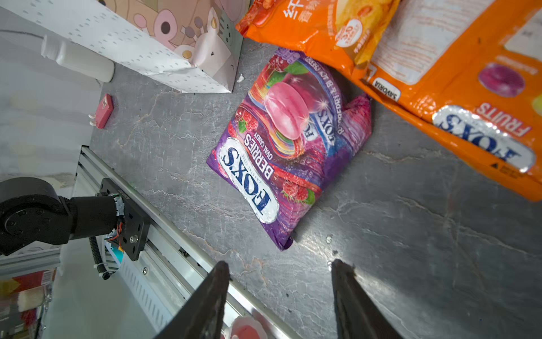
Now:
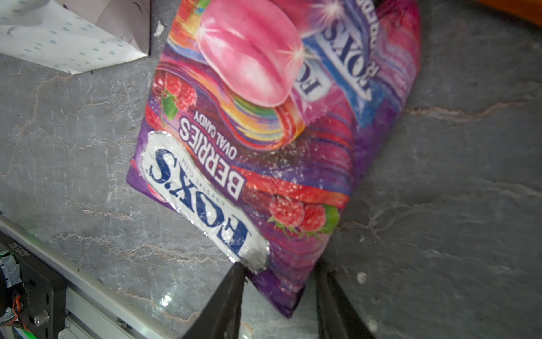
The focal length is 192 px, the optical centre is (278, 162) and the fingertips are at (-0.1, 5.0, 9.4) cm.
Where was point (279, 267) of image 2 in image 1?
[282, 218]
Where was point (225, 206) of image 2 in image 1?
[260, 183]
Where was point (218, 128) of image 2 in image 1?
[265, 143]
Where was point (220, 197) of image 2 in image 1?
[259, 178]
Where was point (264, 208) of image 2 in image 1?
[280, 185]
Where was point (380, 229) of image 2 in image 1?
[342, 213]
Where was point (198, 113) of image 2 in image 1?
[256, 134]
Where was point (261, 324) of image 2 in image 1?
[268, 261]
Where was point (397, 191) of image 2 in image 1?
[354, 194]
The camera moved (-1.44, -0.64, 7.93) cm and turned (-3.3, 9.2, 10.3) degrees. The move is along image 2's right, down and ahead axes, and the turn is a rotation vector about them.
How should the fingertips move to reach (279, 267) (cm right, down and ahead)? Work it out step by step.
Same point in image 1: (282, 218)
Lens distortion: small
Corrected for the turn = (282, 218) rotated by (3.3, -9.2, -10.3) degrees = (260, 208)
Parallax in y = 208 - 267 = -59 px
Pixels from centre = 208 - 162 = 46 px
Depth = (focal length * move down - pixels from centre * move ahead) / parallax = (192 * (-0.64) - 46 * 7.93) / (-59) = (-122.88 - 364.78) / (-59) = -487.66 / (-59) = 8.3 cm
Right of the camera: about 0.1 cm
Down from the camera: about 4.2 cm
Offset = (right, down, depth) - fingertips = (0.1, 4.2, 8.3) - (-0.1, 5.0, 9.4) = (0.2, -0.8, -1.1) cm
Would closing now pinch that exact spot? maybe
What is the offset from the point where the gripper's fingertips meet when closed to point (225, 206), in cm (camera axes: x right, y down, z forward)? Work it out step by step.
Same point in image 1: (260, 183)
Lens distortion: small
Corrected for the turn = (260, 183) rotated by (3.3, -9.2, -10.3) degrees = (232, 178)
Parallax in y = 178 - 206 = -28 px
Pixels from centre = 178 - 162 = 16 px
Depth = (focal length * move down - pixels from centre * move ahead) / parallax = (192 * (-0.64) - 16 * 7.93) / (-28) = (-122.88 - 126.88) / (-28) = -249.76 / (-28) = 8.9 cm
Right of the camera: about -2.5 cm
Down from the camera: about 1.9 cm
Offset = (right, down, depth) - fingertips = (-2.5, 1.9, 8.9) - (-0.1, 5.0, 9.4) = (-2.4, -3.1, -0.5) cm
Would closing now pinch that exact spot? no
